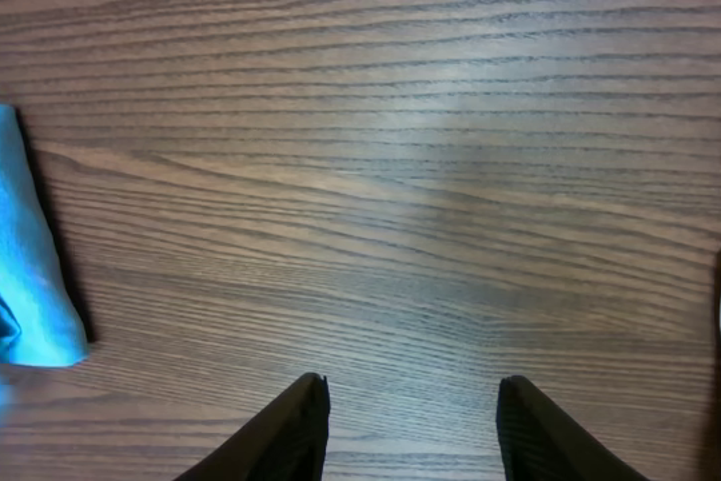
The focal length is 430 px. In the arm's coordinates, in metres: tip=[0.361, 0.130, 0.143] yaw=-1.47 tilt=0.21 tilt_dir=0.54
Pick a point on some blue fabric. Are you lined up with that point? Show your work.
Blue fabric: at (36, 336)
Spot straight below the gripper: (437, 237)
Gap right in the image ~ -0.236 m
Gap up in the image ~ -0.061 m
Image right, in the arm's axes = (cos(yaw), sin(yaw)) = (cos(-1.47), sin(-1.47)) = (0.101, -0.995)
Image up, in the arm's axes = (-sin(yaw), cos(yaw)) = (0.995, 0.101)
Move = gap right * image right + gap up * image up = -0.236 * (0.101, -0.995) + (-0.061) * (0.995, 0.101) = (-0.085, 0.229) m
Target = tip + move = (0.361, 0.130) + (-0.085, 0.229) = (0.276, 0.359) m
Distance to move = sqrt((-0.085)**2 + 0.229**2) = 0.244 m
Lined up (within 0.02 m)? 0.244 >= 0.02, so no
